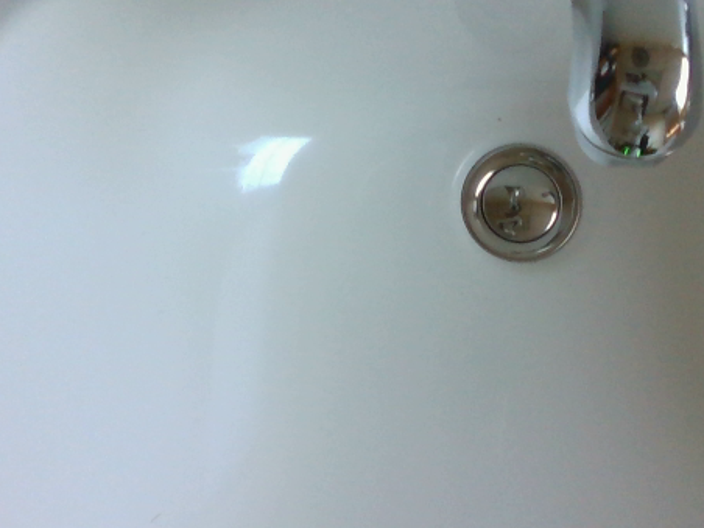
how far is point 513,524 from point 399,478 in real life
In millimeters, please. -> The distance is about 44 mm.
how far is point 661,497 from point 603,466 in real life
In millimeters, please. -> The distance is about 23 mm.
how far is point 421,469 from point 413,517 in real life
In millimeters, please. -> The distance is about 17 mm.
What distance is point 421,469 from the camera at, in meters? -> The camera is 0.345 m from point 421,469.
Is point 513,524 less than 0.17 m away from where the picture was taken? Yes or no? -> No.
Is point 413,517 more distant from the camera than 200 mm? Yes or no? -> Yes.
